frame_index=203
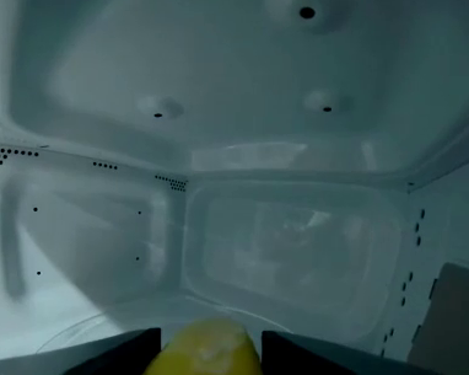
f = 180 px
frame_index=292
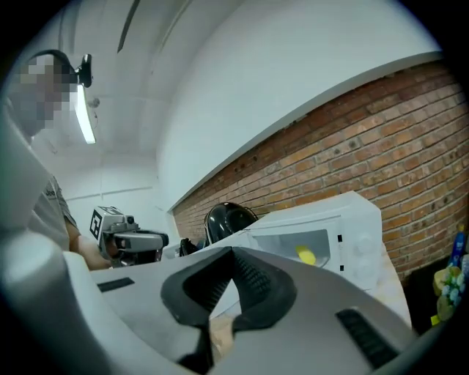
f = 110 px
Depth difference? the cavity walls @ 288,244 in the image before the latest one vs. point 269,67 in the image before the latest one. ~11.8 cm.
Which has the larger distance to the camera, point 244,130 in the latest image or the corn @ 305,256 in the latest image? Point 244,130 in the latest image.
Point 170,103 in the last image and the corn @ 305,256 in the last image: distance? ~257.3 cm.
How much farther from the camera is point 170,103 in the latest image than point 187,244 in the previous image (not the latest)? 124.3 cm.
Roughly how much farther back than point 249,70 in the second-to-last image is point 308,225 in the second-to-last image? ~10.8 cm.
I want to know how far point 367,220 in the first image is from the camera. ~17.6 cm.
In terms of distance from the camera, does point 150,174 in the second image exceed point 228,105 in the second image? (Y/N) Y.
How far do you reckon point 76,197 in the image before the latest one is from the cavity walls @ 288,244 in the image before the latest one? ~24.0 cm.
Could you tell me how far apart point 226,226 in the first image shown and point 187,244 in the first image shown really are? ~7.2 cm.
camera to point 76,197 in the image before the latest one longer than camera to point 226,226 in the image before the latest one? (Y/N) N.
